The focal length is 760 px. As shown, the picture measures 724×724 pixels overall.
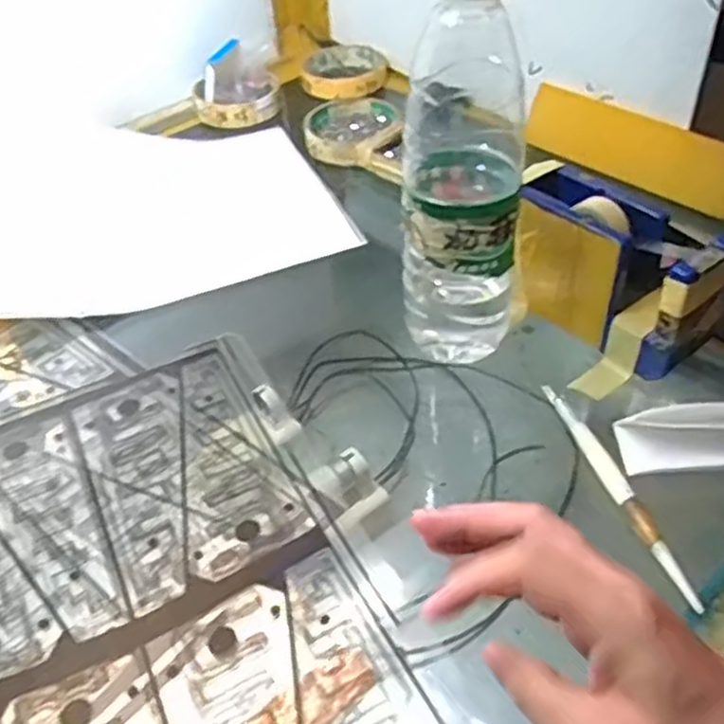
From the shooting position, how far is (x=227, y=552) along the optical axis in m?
0.377

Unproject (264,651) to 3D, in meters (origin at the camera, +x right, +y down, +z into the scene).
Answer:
(-0.043, 0.128, 0.335)

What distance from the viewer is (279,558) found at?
372mm

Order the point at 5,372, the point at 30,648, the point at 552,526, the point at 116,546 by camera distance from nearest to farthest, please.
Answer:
1. the point at 552,526
2. the point at 30,648
3. the point at 116,546
4. the point at 5,372

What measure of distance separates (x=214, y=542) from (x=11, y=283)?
0.256 metres

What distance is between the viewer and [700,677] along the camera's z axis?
264 mm

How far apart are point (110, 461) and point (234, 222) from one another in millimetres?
246

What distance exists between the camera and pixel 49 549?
386 mm

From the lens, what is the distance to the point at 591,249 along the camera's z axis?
1.413 ft

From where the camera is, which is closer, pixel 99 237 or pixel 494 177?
pixel 494 177

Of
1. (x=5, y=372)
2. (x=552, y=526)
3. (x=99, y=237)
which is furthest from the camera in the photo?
(x=99, y=237)

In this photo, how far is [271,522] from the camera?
15.30 inches

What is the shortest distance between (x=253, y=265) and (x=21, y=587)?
28.2 centimetres

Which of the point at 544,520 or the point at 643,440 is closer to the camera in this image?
the point at 544,520

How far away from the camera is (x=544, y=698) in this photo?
284 millimetres

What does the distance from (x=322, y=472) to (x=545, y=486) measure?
0.184 meters

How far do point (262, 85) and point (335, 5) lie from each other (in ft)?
0.453

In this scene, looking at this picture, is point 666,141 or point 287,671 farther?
point 666,141

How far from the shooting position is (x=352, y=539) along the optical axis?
1.852 ft

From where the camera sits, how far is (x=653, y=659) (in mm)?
259

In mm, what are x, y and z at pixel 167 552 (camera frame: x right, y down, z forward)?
(-97, 95, 379)

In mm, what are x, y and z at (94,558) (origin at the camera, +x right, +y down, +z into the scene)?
(-134, 98, 380)

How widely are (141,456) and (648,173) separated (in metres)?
0.447
